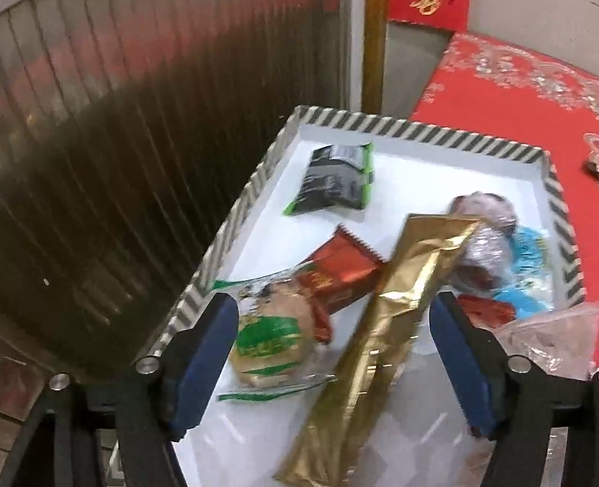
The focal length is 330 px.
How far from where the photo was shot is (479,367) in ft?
0.239

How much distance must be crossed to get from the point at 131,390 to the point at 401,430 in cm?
13.8

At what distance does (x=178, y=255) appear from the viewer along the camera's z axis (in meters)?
0.406

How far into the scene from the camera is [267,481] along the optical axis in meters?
0.140

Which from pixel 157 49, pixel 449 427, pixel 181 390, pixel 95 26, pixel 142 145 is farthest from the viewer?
pixel 142 145

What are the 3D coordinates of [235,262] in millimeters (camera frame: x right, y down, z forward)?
(-43, 13, 222)

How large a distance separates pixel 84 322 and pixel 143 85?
0.241m

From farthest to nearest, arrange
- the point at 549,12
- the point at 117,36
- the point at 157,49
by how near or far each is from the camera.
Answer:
the point at 549,12 > the point at 157,49 > the point at 117,36

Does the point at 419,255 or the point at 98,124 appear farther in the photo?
the point at 98,124

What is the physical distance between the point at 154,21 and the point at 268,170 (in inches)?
7.26

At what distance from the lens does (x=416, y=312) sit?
153 millimetres

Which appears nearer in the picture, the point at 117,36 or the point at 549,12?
the point at 117,36

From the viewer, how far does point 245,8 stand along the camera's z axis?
0.327 meters

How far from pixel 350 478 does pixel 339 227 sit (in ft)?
0.500

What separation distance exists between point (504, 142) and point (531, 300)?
5.53 inches

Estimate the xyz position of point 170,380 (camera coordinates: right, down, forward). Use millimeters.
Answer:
(-32, 34, 73)

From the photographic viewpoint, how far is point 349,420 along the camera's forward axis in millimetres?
134

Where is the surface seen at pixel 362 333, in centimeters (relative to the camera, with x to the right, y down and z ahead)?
(2.9, 4.2, 15.1)

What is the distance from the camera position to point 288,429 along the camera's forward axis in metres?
0.157

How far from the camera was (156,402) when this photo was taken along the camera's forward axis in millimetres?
68

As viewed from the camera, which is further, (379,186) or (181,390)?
(379,186)

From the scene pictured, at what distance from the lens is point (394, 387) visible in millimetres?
165

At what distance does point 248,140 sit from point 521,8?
1.979ft
